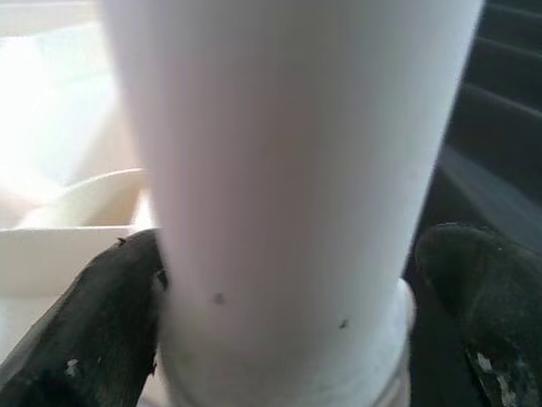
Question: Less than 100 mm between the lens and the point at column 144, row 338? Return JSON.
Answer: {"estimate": true}

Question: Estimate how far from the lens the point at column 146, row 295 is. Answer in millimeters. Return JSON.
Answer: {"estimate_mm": 75}

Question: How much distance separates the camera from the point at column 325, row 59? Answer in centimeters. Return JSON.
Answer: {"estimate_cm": 4.4}

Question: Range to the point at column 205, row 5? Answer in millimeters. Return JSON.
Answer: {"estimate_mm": 45}

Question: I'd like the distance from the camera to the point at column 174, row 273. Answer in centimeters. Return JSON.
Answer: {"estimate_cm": 6.9}

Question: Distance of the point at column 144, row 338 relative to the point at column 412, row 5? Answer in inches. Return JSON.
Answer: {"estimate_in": 2.6}

